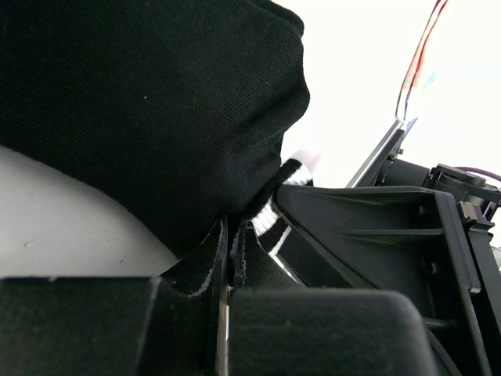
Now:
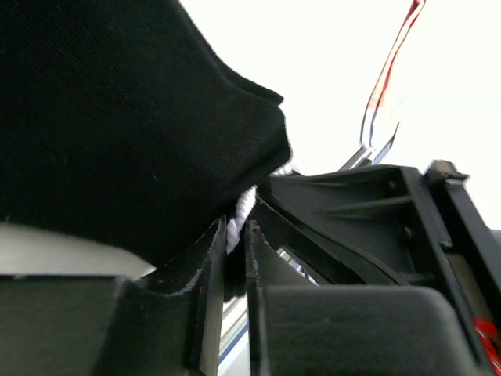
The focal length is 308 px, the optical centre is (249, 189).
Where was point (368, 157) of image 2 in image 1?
[400, 127]
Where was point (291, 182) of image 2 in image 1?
moved
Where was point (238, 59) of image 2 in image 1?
[329, 88]
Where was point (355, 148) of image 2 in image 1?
[391, 122]
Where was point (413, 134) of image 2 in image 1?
[442, 100]
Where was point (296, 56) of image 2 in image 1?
[358, 72]
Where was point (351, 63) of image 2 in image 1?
[392, 59]
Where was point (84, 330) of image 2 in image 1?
on the gripper
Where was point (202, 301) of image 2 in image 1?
on the gripper
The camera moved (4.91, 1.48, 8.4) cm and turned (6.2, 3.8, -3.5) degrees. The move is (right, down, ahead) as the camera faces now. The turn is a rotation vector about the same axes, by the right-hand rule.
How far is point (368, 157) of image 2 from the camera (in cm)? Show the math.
In image 1: (400, 127)
Lens distortion: small
Without the rotation = (400, 127) rotated by (-6.2, -3.8, 3.5) degrees = (376, 171)
Shift in y = 171 - 157 = 14 px
Pixels from centre = 171 - 189 = -18 px
Depth = (focal length · move down - pixels from centre · move ahead) / shift = (308 · 1.48 - (-18) · 8.4) / 14 = (455.84 - (-151.2)) / 14 = 607.04 / 14 = 43.4 cm
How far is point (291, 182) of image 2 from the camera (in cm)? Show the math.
In image 1: it moved, so can't triangulate
Depth by eye ≈ 16.8 cm
